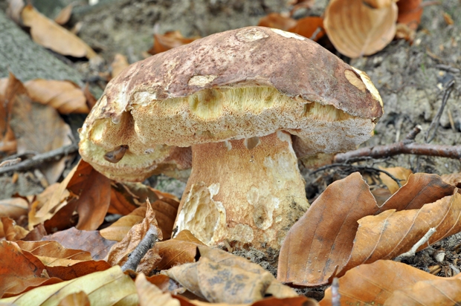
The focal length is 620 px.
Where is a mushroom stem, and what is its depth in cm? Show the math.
Position in the image: (244, 191)
Edges: (175, 223), (299, 171)
Size in the image = √((299 − 175)² + (223 − 171)²) = 134 px
Physical size ≈ 6.5 cm
Depth = focal length × physical size / size in the image = 620 × 6.5 / 134 = 30.1 cm
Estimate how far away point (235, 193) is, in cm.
29.8
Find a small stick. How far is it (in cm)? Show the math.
Position in the image: (359, 168)
Edges: (310, 172), (404, 180)
Size in the image = √((404 − 310)² + (180 − 172)²) = 94 px
Physical size ≈ 5.1 cm
Depth = focal length × physical size / size in the image = 620 × 5.1 / 94 = 33.6 cm
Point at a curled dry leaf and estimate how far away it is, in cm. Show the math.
Position in the image: (341, 226)
Edges: (279, 263), (441, 180)
Size in the image = √((441 − 279)² + (263 − 180)²) = 182 px
Physical size ≈ 7.9 cm
Depth = focal length × physical size / size in the image = 620 × 7.9 / 182 = 26.9 cm
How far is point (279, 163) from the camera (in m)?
0.306
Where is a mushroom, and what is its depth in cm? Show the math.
Position in the image: (234, 127)
Edges: (80, 142), (381, 111)
Size in the image = √((381 − 80)² + (142 − 111)²) = 303 px
Physical size ≈ 13.4 cm
Depth = focal length × physical size / size in the image = 620 × 13.4 / 303 = 27.4 cm
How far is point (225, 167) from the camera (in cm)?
30.5
